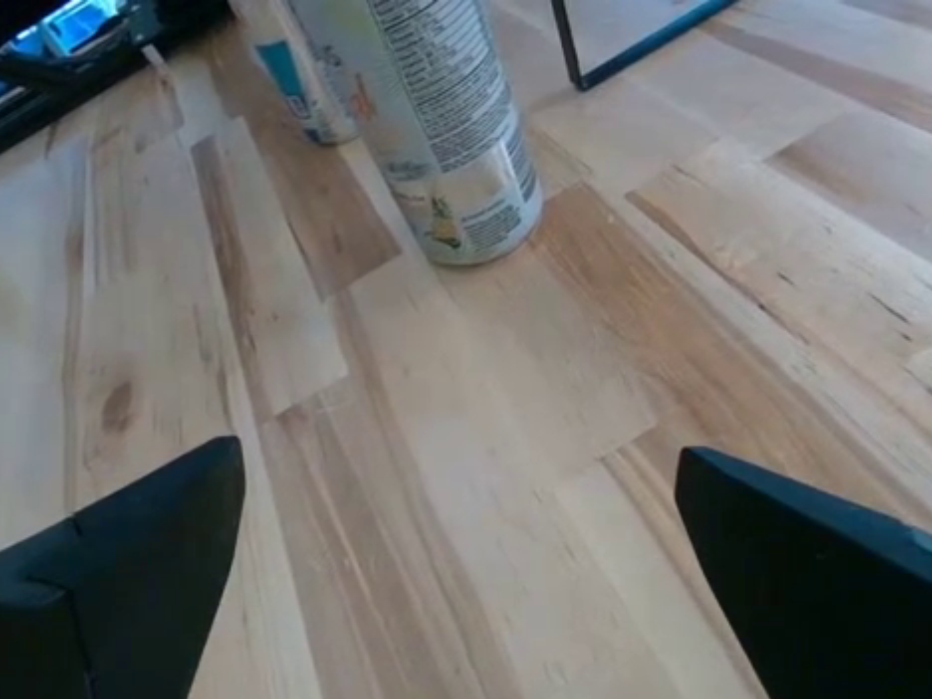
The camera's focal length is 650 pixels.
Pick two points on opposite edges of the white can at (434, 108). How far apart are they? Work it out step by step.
Physical span ≈ 5.3 cm
Opposite edges: (366, 141), (505, 75)
Span in pixels = √((505 − 366)² + (141 − 75)²) = 154 px
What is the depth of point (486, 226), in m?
0.252
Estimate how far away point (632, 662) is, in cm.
16.1
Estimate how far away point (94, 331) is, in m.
0.358
